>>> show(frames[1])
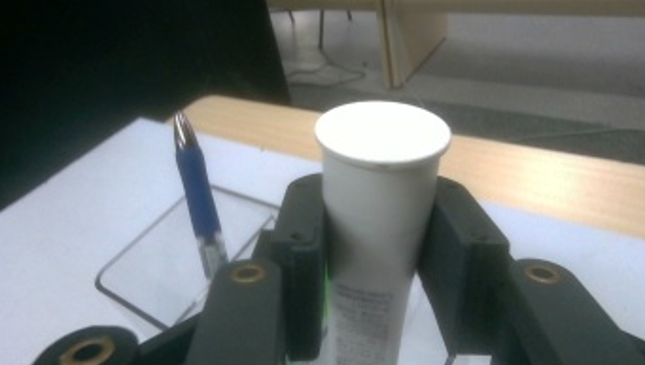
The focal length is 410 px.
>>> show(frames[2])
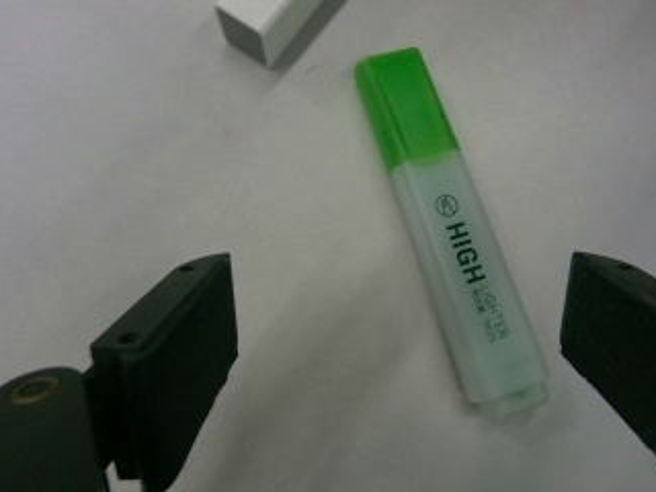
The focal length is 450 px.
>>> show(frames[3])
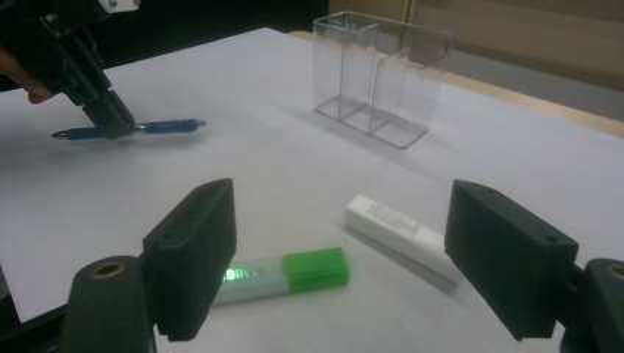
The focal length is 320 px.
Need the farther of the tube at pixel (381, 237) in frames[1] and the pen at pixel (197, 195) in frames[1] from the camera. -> The pen
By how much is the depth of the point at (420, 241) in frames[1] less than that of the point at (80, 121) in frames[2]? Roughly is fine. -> 6cm
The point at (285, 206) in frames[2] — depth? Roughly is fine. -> 15cm
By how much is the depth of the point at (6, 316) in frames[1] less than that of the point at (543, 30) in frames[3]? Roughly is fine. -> 104cm
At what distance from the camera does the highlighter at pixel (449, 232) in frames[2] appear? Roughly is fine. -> 13cm
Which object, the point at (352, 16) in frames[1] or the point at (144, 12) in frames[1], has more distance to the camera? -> The point at (352, 16) in frames[1]
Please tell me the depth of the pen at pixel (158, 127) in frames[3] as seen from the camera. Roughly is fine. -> 33cm
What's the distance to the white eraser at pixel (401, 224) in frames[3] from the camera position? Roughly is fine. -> 22cm
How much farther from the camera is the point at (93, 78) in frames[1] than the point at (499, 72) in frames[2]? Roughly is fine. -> 78cm
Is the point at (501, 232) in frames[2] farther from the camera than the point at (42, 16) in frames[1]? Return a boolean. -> False
